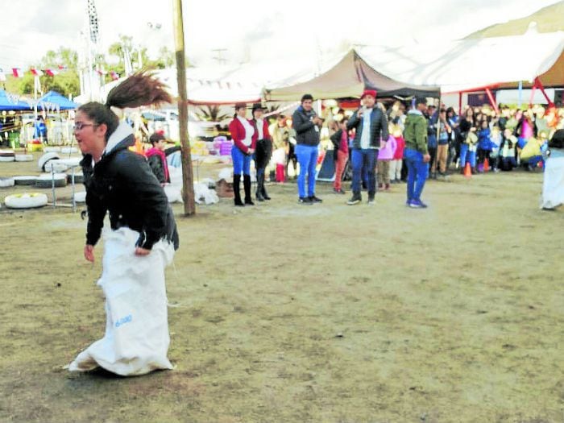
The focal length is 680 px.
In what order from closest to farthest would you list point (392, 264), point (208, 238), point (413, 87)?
point (392, 264), point (208, 238), point (413, 87)

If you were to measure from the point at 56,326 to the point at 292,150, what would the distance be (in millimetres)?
12065

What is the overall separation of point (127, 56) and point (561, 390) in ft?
103

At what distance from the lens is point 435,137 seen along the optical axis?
1587 cm

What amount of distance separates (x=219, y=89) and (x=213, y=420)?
19895 millimetres

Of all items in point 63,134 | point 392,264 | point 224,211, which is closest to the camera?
point 392,264

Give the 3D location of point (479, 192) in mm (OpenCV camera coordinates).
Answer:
(3812, -357, 13133)

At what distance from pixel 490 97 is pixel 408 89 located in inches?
279

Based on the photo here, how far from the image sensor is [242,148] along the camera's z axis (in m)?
11.0

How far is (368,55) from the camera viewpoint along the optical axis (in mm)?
23016

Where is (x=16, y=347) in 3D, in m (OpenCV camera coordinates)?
(-1.72, 0.88, 4.42)

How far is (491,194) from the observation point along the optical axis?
12867mm

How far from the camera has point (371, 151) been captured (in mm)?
11250

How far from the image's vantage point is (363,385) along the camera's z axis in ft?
12.3

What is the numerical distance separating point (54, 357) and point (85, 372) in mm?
386

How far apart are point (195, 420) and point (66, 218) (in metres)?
7.37

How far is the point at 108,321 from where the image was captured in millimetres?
3807

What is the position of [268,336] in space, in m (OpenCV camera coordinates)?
(-0.09, 0.85, 4.61)

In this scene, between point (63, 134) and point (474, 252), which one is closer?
point (474, 252)

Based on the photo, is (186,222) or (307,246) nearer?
(307,246)

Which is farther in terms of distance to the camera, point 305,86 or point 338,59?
point 338,59

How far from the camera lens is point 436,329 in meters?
4.73

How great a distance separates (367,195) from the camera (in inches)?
502
